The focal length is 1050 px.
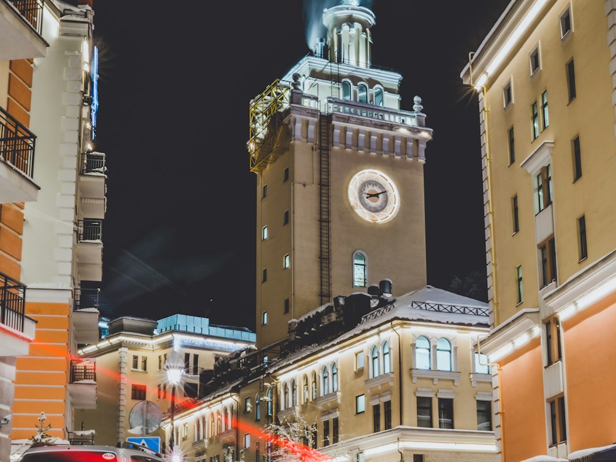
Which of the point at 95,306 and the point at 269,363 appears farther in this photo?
the point at 269,363

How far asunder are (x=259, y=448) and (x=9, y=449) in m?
49.2

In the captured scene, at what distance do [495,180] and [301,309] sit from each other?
101 feet

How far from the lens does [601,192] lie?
33.6 meters

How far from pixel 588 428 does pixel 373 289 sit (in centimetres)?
3633

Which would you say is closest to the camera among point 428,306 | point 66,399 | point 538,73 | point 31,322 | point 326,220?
point 31,322

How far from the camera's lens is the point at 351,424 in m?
60.3

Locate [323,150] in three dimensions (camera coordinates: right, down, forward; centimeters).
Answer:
(110, -569, 7439)

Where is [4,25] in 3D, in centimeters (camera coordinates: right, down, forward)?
(-632, -429, 2271)

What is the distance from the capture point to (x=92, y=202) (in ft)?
133

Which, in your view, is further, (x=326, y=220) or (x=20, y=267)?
(x=326, y=220)

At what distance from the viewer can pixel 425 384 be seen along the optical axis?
186ft

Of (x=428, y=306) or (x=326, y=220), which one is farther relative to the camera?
(x=326, y=220)

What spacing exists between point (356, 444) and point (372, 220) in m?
20.7

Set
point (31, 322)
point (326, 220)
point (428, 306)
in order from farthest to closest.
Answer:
point (326, 220) → point (428, 306) → point (31, 322)

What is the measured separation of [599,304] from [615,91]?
685 centimetres

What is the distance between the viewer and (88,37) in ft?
118

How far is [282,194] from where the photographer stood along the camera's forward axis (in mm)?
75307

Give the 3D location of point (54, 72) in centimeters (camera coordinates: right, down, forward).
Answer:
(-812, -508, 3469)

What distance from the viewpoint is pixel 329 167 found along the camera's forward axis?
7392 cm

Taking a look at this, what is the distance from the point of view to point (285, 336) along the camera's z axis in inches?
2940

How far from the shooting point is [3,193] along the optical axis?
23.3m

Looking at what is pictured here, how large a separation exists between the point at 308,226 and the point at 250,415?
14.3 meters
